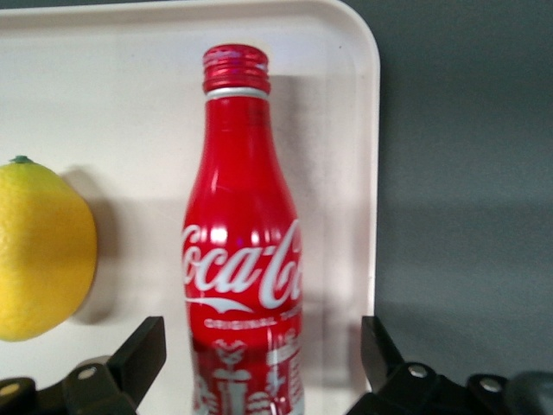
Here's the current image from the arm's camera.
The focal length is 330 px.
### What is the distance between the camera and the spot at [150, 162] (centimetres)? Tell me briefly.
About 18.4 cm from the camera.

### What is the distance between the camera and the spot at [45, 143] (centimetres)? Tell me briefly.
Close to 18.9 cm.

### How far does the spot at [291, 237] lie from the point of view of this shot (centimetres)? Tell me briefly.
Approximately 13.9 cm.

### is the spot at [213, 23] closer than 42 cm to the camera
Yes.

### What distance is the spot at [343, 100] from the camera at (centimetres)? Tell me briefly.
17.3 cm.

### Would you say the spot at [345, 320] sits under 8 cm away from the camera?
No.

